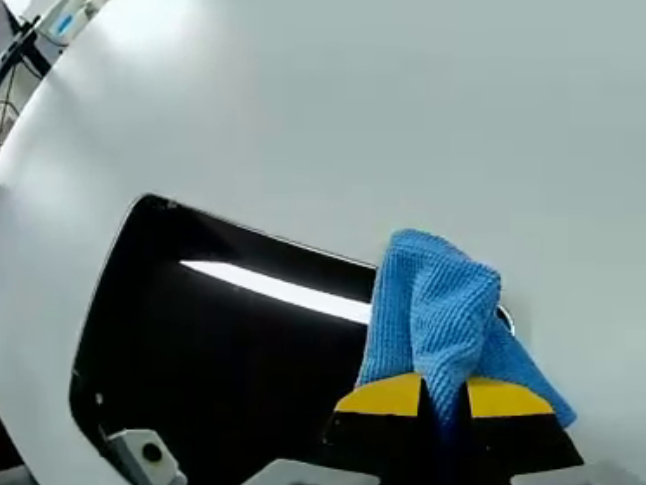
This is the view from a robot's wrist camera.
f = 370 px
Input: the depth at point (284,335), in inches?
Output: I'd say 5.9 in.
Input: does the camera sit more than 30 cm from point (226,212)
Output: Nope
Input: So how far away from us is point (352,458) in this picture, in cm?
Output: Roughly 6.9 cm from the viewpoint.
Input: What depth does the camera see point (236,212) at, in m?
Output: That's 0.190 m.
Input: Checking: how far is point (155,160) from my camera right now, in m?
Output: Estimated at 0.235 m.
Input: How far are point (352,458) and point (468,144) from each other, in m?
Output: Approximately 0.150 m.
